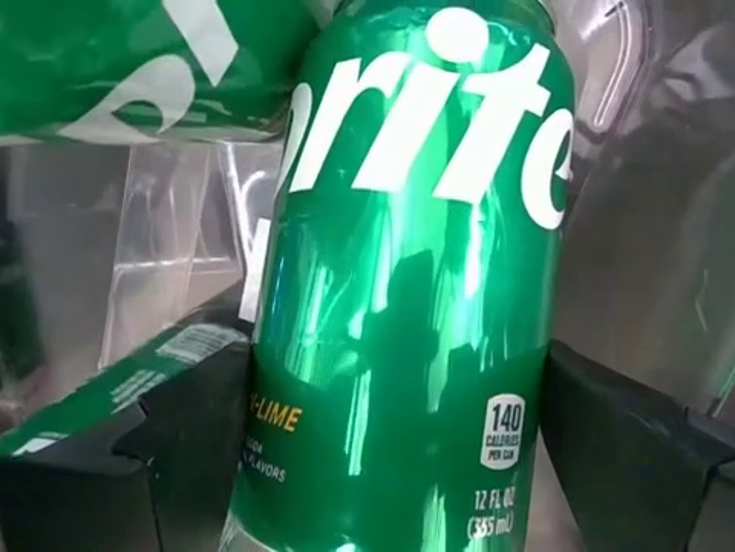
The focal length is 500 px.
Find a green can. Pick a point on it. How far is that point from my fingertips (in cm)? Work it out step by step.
Where the fingertips would meet: at (396, 367), depth ≈ 11.0 cm
Green can: at (408, 292), depth ≈ 7.9 cm
Ahead = object depth − fingertip depth = 7.9 − 11.0 = -3.1 cm
Right of the fingertips ≈ -0.1 cm
Down from the fingertips ≈ -1.7 cm
Distance = √(ahead² + right² + down²) = √((-3.1)² + (-0.1)² + (-1.7)²) = 3.5 cm
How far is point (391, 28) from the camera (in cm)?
8.1
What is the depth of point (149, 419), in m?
0.07
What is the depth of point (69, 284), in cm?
19.0
